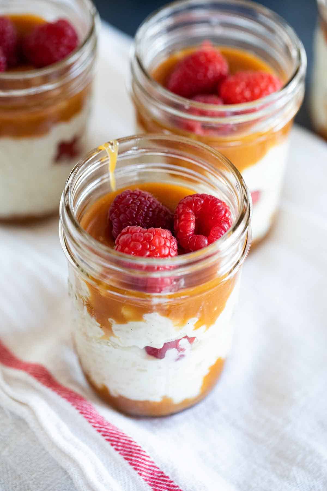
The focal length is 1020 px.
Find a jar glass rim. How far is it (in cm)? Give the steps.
Pixel: (176, 260)
Edge pixels: (60, 208), (249, 217)
Size in the image = sqrt((249 - 60)^2 + (217 - 208)^2) = 189 px
Actual size: about 7.0 cm
Depth = focal length * actual size / size in the image = 1020 * 7.0 / 189 = 37.8 cm
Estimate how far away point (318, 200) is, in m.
0.521
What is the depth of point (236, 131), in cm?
44.5
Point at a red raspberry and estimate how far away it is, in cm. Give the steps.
Pixel: (138, 211)
Edge pixels: (109, 210), (172, 214)
Size in the image = sqrt((172 - 109)^2 + (214 - 210)^2) = 63 px
Actual size: about 2.4 cm
Depth = focal length * actual size / size in the image = 1020 * 2.4 / 63 = 38.9 cm
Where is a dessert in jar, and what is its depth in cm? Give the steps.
Pixel: (154, 268)
Edge pixels: (148, 414), (160, 135)
Size in the image = sqrt((160 - 148)^2 + (414 - 135)^2) = 279 px
Actual size: about 10.8 cm
Depth = focal length * actual size / size in the image = 1020 * 10.8 / 279 = 39.5 cm
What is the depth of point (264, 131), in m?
0.451
